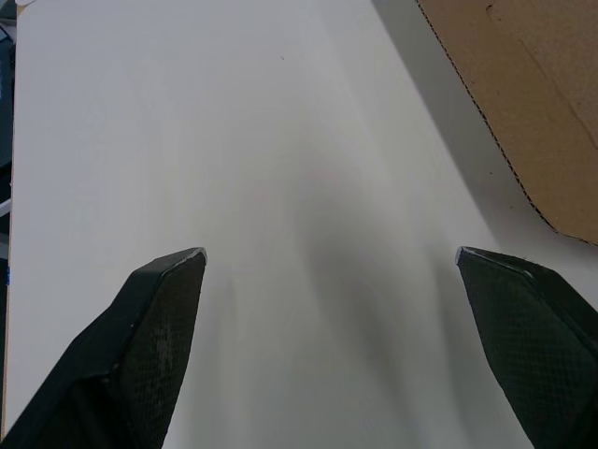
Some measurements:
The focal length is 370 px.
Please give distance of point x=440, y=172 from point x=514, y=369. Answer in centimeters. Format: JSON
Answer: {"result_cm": 8.1}
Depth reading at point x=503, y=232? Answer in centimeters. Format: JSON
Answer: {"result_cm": 12.2}
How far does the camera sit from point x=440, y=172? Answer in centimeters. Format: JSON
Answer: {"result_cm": 13.8}
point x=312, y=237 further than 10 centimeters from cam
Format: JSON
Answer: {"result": true}
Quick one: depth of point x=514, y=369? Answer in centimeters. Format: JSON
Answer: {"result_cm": 7.4}
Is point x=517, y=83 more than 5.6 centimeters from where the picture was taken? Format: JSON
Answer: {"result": true}
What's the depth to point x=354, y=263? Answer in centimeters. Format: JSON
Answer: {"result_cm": 13.2}
